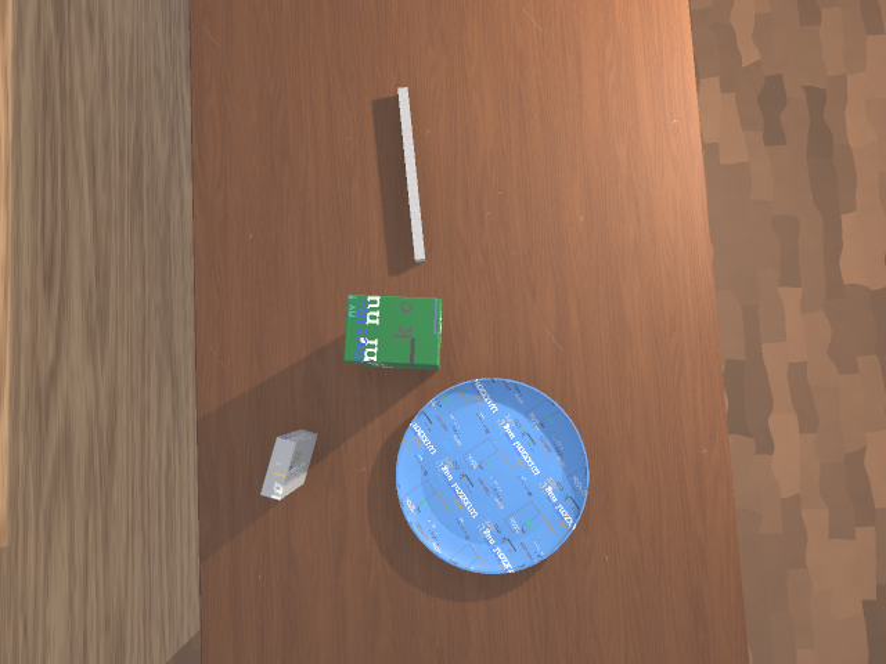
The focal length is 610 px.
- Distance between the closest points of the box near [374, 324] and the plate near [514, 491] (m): 0.021
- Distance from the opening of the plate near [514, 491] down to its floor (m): 0.014
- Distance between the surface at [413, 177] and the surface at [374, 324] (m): 0.233
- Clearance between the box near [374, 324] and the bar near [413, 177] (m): 0.062
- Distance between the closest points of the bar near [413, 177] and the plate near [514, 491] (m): 0.136
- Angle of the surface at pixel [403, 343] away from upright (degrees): 90
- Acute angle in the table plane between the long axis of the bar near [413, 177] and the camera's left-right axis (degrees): 84
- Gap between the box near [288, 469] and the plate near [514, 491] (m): 0.088
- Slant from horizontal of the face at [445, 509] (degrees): 0
